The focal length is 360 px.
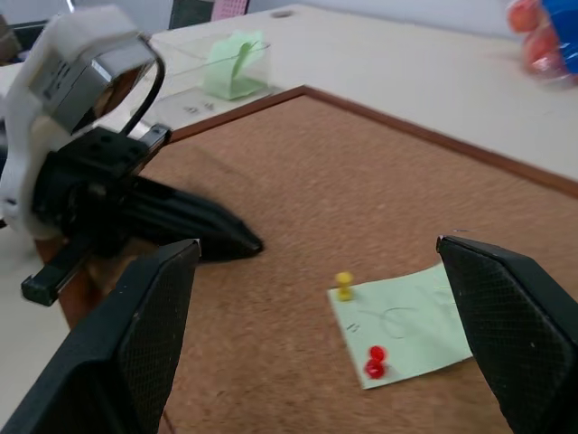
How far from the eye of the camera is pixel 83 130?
0.186 meters

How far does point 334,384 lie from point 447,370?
0.151 ft

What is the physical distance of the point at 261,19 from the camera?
763mm

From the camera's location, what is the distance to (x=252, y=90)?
41.8cm

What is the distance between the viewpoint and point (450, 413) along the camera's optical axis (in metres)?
0.130

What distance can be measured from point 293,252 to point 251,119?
0.183 m

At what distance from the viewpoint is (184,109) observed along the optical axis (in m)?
0.389

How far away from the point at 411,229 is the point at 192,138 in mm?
200

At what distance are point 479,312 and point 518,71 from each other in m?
0.478

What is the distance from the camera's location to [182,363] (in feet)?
0.490

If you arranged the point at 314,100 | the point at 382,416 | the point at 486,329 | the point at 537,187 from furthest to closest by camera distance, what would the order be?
the point at 314,100 > the point at 537,187 > the point at 382,416 > the point at 486,329

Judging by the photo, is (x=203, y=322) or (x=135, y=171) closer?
(x=203, y=322)

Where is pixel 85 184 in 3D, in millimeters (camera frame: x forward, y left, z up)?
(171, 95, 15)

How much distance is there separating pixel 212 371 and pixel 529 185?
0.753 feet

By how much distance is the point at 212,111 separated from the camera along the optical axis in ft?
1.260

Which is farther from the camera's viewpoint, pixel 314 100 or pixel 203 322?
pixel 314 100

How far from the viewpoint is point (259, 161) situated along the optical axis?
27.5 centimetres

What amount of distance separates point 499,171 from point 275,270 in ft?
0.591

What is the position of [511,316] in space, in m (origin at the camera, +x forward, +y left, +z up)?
(0.070, -0.045, -0.020)

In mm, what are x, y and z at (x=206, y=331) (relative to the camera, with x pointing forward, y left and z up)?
(161, 35, -52)

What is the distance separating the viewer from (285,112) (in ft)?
1.135

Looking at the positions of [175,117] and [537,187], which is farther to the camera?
[175,117]

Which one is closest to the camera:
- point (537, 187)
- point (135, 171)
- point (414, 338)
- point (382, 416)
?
point (382, 416)
